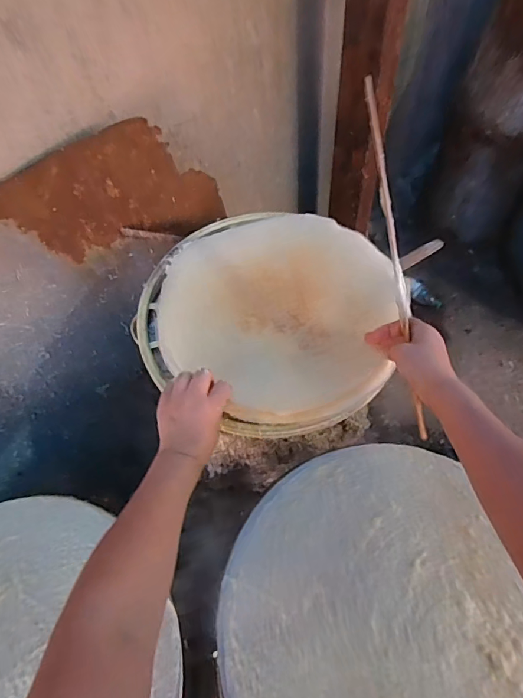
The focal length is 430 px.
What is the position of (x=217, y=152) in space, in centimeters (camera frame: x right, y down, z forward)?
(-10.0, -44.7, 97.6)

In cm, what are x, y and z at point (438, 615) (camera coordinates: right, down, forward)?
(18.0, 27.0, 43.6)

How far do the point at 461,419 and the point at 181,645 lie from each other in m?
0.375

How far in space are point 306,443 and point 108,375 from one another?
0.546m

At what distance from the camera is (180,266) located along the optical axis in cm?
69.3

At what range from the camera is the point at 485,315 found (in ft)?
5.274

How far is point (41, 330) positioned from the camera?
0.806 m

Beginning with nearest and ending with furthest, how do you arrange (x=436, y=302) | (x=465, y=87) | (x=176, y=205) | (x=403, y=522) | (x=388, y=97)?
1. (x=403, y=522)
2. (x=176, y=205)
3. (x=388, y=97)
4. (x=465, y=87)
5. (x=436, y=302)

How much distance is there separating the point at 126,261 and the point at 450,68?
60.17 inches

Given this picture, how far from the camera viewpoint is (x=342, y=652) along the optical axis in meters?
0.428

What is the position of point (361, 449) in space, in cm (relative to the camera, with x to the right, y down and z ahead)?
(12.9, 13.0, 55.3)

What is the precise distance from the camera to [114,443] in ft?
3.606

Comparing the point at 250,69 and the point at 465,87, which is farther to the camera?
the point at 465,87

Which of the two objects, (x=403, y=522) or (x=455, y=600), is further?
(x=403, y=522)

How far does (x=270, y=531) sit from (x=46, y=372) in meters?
0.592

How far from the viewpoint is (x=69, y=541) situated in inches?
19.71

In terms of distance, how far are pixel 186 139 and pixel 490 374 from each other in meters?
1.267

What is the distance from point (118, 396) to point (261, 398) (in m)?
0.586

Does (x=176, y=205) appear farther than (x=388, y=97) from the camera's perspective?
No

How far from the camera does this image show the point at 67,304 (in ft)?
2.688

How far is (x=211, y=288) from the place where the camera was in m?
0.672

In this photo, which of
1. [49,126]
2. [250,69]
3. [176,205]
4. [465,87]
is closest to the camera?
[49,126]

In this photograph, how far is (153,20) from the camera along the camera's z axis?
0.714 metres
